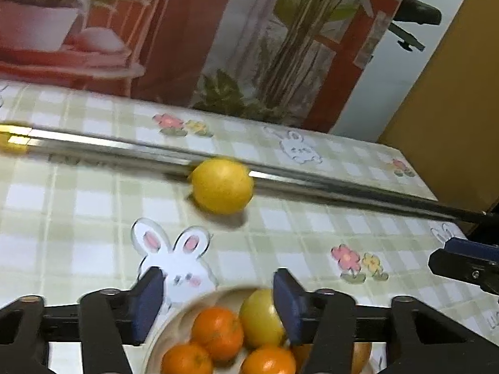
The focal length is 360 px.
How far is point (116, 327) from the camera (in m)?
0.082
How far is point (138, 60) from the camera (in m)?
0.623
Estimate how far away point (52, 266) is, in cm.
25.7
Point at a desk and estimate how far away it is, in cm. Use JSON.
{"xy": [30, 212], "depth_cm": 28.5}
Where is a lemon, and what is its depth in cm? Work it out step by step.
Pixel: (222, 186)
Endpoints: (191, 187), (254, 187)
Size in the image = 254 - 191 = 63 px
Physical size ≈ 6.2 cm
Depth = focal length × physical size / size in the image = 360 × 6.2 / 63 = 35.4 cm
